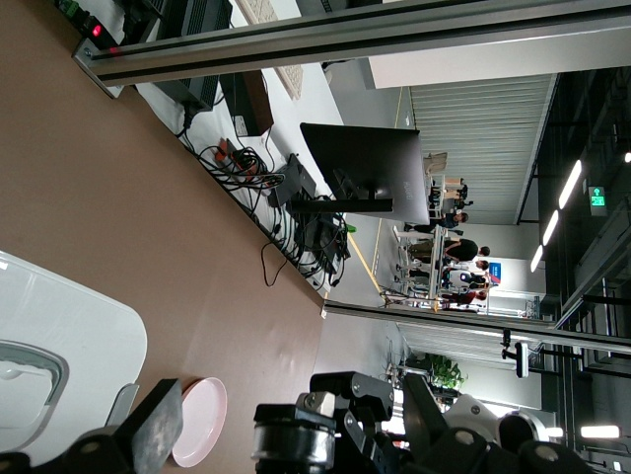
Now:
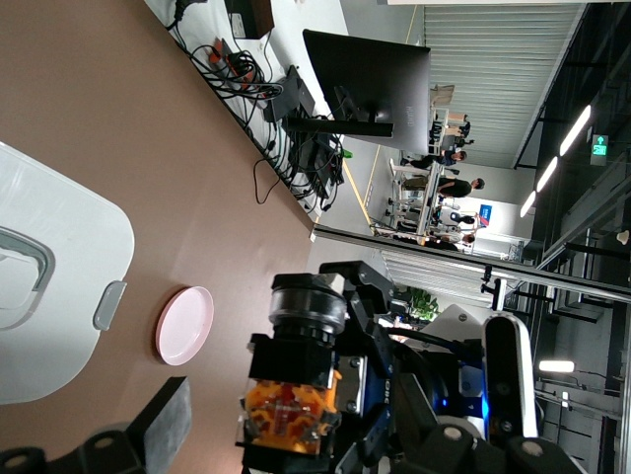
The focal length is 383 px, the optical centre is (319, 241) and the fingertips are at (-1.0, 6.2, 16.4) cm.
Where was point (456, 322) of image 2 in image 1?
[469, 416]
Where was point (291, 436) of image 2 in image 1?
out of view
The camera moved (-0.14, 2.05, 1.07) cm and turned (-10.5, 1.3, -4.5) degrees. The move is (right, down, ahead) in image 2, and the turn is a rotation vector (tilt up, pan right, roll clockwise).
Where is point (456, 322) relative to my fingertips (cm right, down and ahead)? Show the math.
Match in image 1: (469, 416)
Lens distortion: small
With the camera's turn undone = (469, 416) rotated by (10.5, -1.3, 4.5) degrees = (439, 346)
Disparity in y = 346 − 322 = 24 px
Pixels from centre = 346 − 241 = 105 px
Depth = (focal length × move down − pixels from centre × move ahead) / disparity = (383 × 2.05 − 105 × 1.07) / 24 = (785.15 − 112.35) / 24 = 672.8 / 24 = 28.0 cm
Right of the camera = (x − centre x) × depth / focal length = (456 − 319) × 28.0 / 383 = 10.0 cm
Down from the camera = (y − centre y) × depth / focal length = (322 − 241) × 28.0 / 383 = 5.9 cm
From the fingertips = (right, down, depth) − fingertips = (10.0, 5.9, 28.0) − (-1.0, 6.2, 16.4) = (11.0, -0.3, 11.6) cm
Between the fingers? no
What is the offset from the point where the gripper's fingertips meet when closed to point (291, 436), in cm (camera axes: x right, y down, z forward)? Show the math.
Match in image 1: out of view, so can't triangulate
Depth by eye ≈ 14.8 cm
Right of the camera = (x − centre x) × depth / focal length = (291 − 319) × 14.8 / 383 = -1.1 cm
Down from the camera = (y − centre y) × depth / focal length = (436 − 241) × 14.8 / 383 = 7.5 cm
From the fingertips = (right, down, depth) − fingertips = (-1.1, 7.5, 14.8) − (-1.0, 6.2, 16.4) = (-0.1, 1.3, -1.6) cm
Between the fingers? maybe
